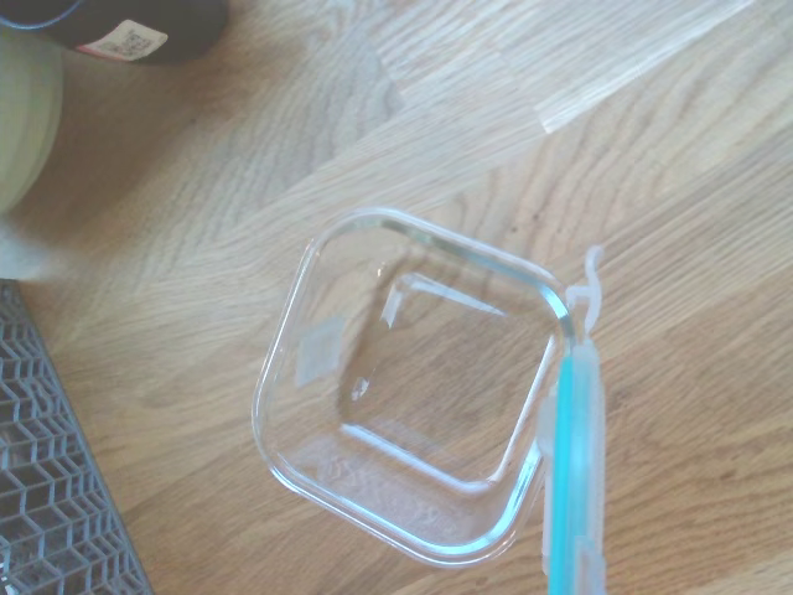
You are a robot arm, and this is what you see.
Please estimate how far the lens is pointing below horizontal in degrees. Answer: 69
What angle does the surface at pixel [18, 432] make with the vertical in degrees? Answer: 2
